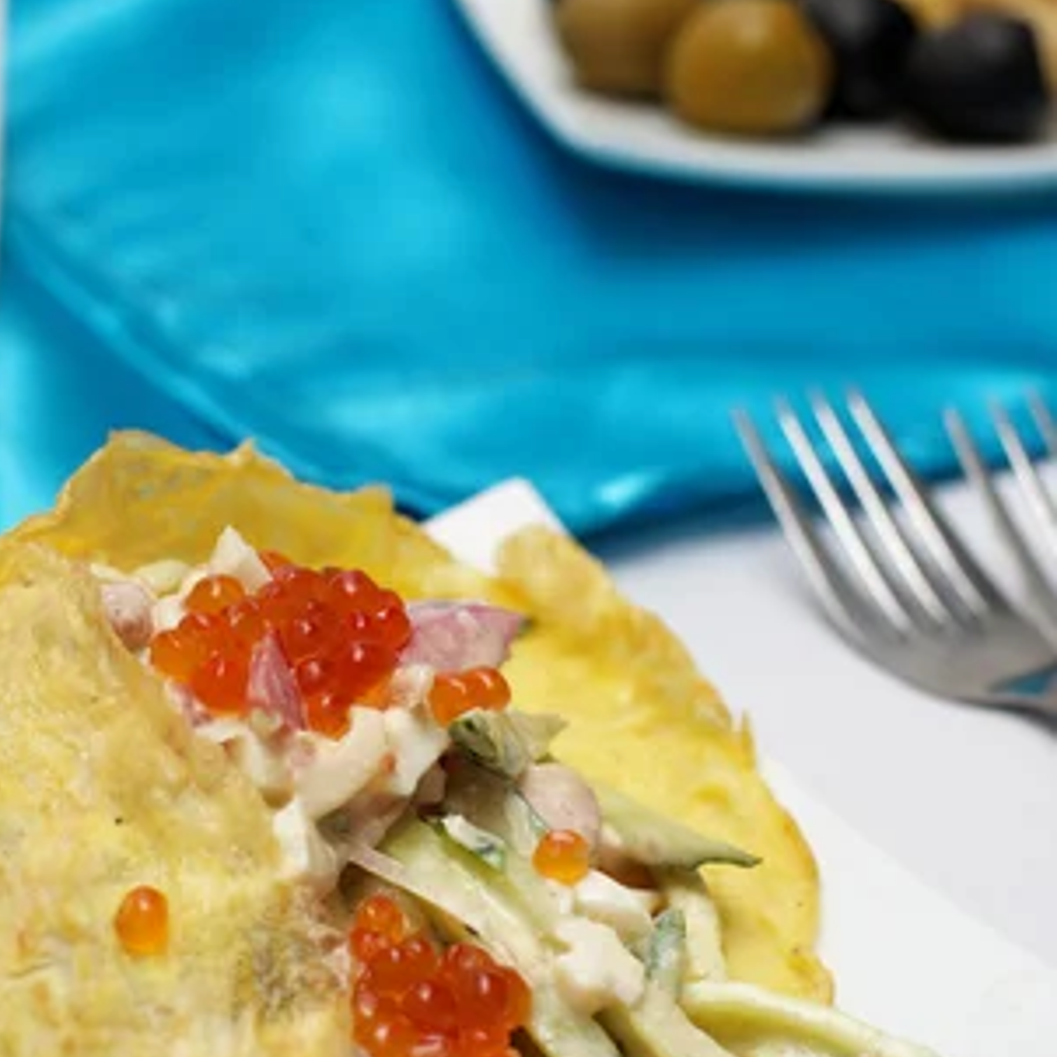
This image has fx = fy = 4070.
- the black olive at pixel 862,47 distance from the green olive at pixel 750,68 (centimetres): 2.0
- nearer of the green olive at pixel 750,68 and the salad filling: salad filling
